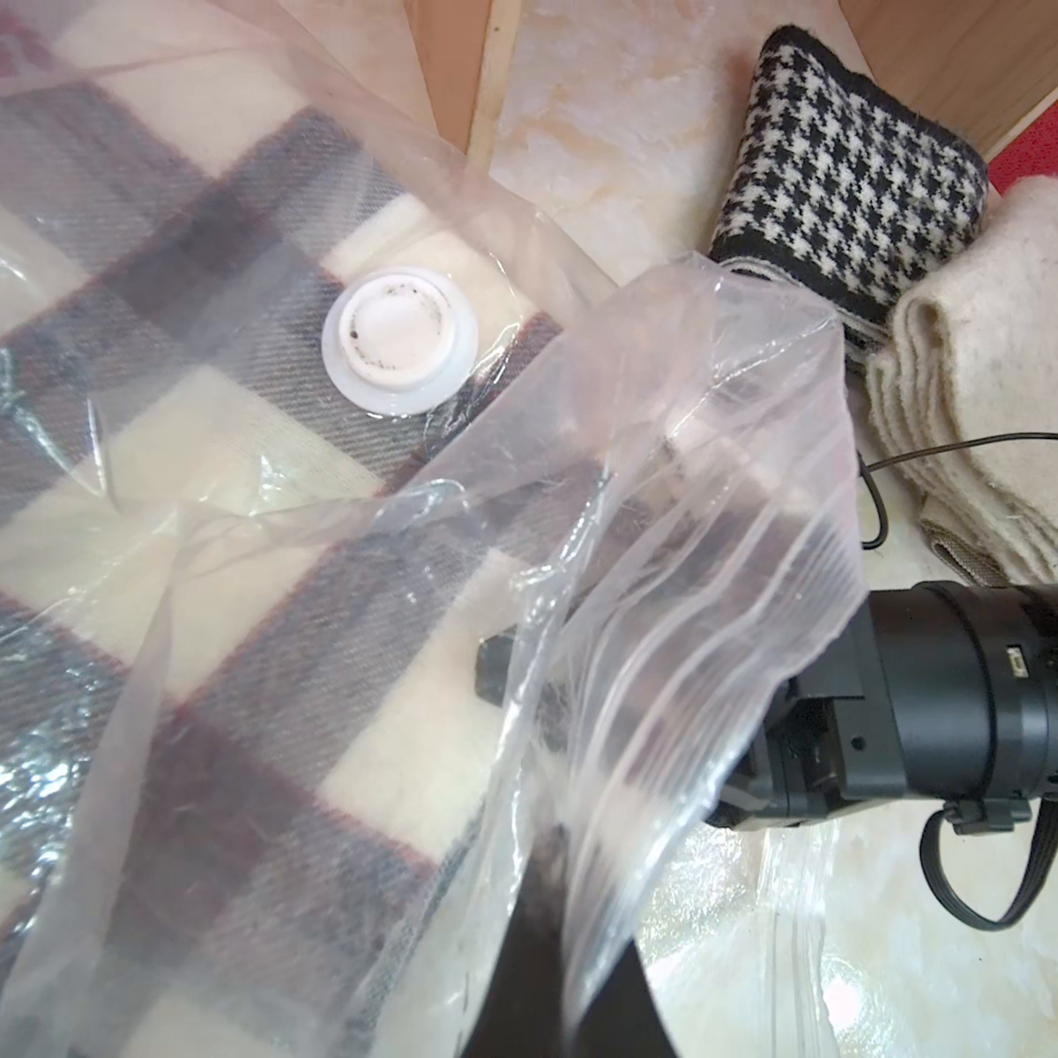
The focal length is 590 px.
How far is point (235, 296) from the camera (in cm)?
18.9
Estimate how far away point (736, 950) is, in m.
0.252
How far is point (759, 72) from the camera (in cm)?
38.6
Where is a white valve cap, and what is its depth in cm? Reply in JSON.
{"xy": [399, 339], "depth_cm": 20.3}
